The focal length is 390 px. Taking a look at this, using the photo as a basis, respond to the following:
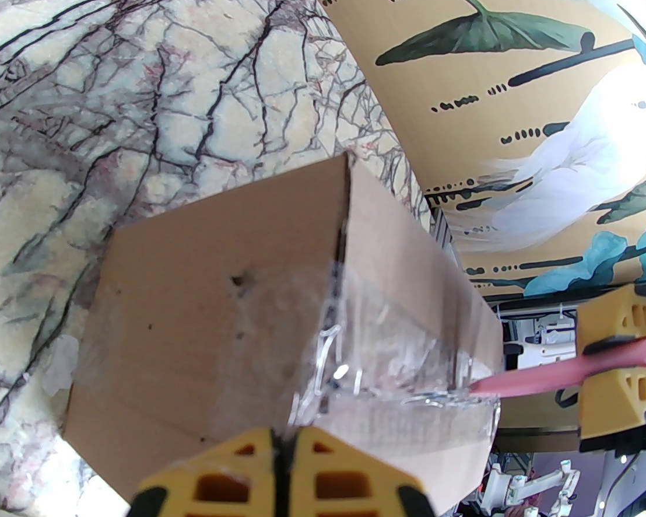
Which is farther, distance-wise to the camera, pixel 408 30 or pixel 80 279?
pixel 408 30

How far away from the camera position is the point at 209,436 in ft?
0.315

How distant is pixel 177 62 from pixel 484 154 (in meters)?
0.514

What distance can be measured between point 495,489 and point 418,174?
37.29 inches

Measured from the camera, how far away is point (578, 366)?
129 mm

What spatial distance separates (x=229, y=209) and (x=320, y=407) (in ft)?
0.238

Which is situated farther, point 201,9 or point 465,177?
point 465,177

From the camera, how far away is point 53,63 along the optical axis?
0.567 feet

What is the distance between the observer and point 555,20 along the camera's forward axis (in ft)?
1.264

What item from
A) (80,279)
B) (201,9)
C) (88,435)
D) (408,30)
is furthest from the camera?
(408,30)

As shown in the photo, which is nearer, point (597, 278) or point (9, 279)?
point (9, 279)

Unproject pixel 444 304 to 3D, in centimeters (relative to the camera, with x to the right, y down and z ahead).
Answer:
(5.0, 1.9, 15.2)

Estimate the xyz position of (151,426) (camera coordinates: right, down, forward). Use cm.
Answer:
(-5.7, 5.9, 11.5)

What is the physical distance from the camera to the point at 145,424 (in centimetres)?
11.7

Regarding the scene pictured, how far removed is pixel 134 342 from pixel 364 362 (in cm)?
9.4

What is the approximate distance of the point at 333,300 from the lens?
91 mm

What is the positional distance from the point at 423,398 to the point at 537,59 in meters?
0.540

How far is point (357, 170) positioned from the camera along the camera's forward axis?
10.3 centimetres

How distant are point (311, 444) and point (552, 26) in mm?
591

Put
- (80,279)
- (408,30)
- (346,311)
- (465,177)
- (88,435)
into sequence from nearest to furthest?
(346,311), (88,435), (80,279), (408,30), (465,177)

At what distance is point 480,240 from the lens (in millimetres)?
723

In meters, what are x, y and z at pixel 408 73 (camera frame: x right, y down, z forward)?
(0.140, -0.283, 0.544)

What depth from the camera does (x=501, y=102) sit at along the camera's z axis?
51.8 centimetres
